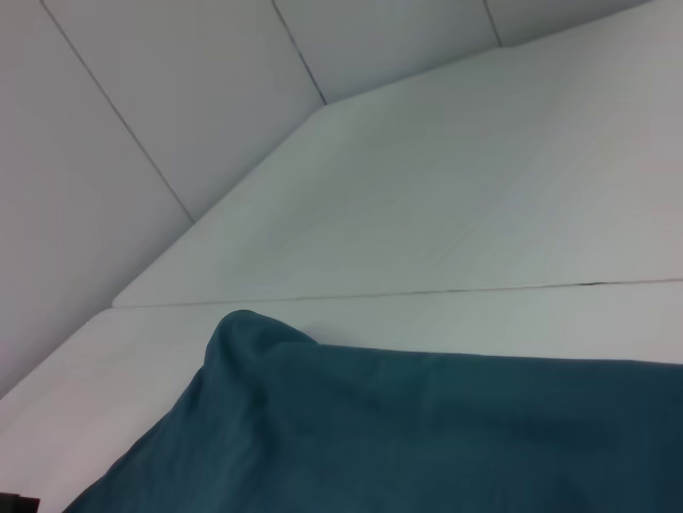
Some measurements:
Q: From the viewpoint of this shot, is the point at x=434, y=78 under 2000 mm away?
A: yes
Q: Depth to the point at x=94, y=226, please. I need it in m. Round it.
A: 0.94 m
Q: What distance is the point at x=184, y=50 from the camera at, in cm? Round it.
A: 106 cm
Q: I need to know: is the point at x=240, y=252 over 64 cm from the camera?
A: yes
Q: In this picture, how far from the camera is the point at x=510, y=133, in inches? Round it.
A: 28 in
